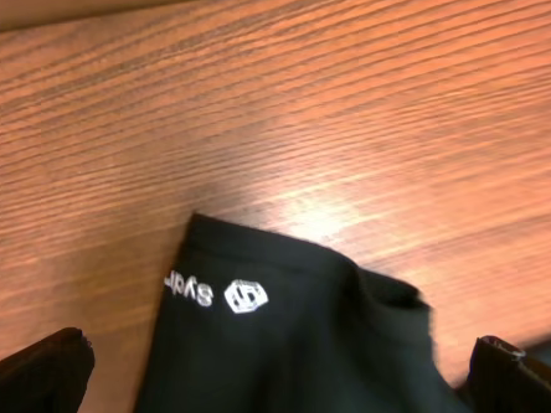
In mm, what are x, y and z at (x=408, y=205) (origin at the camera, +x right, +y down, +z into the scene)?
(73, -1, 219)

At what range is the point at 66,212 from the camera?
20.6 centimetres

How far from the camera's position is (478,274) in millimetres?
217

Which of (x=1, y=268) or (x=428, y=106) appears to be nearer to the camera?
(x=1, y=268)

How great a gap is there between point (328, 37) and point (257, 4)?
0.145 ft

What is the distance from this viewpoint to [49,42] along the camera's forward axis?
21.7cm

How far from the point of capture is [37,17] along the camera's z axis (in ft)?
0.701

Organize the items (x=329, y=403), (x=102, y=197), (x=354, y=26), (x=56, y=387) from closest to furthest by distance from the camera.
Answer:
(x=56, y=387) < (x=329, y=403) < (x=102, y=197) < (x=354, y=26)

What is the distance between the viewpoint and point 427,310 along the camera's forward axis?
0.191 m

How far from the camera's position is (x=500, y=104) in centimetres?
23.1

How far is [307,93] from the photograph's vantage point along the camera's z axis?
8.78 inches

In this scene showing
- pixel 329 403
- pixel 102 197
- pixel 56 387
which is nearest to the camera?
pixel 56 387

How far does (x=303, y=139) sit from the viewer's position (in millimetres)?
219

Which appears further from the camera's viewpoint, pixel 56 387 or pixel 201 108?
pixel 201 108

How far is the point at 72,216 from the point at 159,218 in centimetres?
4.4

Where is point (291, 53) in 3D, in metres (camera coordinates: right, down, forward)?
(0.009, -0.085, 0.226)

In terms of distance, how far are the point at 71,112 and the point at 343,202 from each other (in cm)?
15.1

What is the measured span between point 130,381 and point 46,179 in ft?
0.363

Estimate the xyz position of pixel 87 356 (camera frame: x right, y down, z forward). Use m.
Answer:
(-0.045, 0.036, 0.096)

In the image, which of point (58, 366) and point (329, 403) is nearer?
point (58, 366)

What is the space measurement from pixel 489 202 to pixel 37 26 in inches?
10.44

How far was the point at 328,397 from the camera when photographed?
0.618ft

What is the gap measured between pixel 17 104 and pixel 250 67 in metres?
0.123
